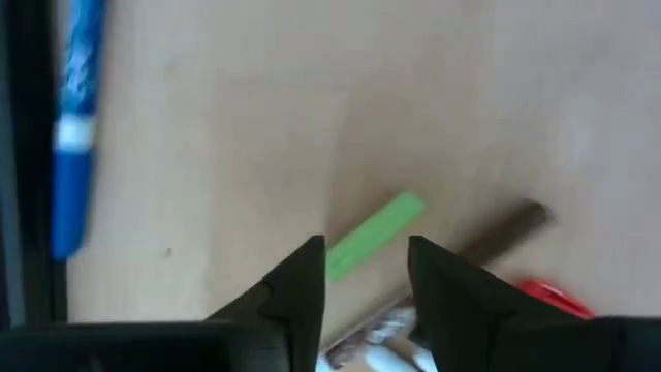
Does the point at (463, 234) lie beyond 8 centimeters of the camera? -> Yes
